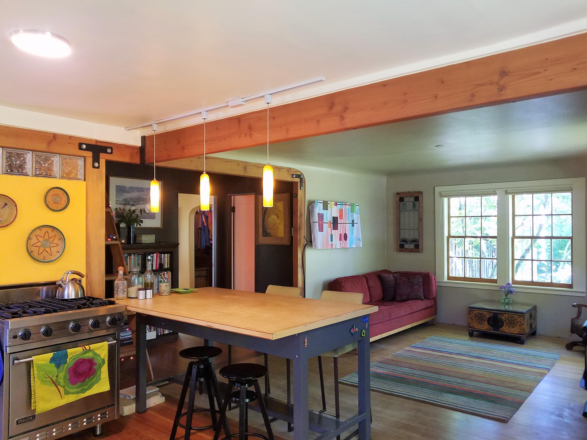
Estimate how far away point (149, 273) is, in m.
3.740
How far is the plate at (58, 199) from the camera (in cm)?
357.9
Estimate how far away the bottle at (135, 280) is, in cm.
382.4
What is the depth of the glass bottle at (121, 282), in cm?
362.9
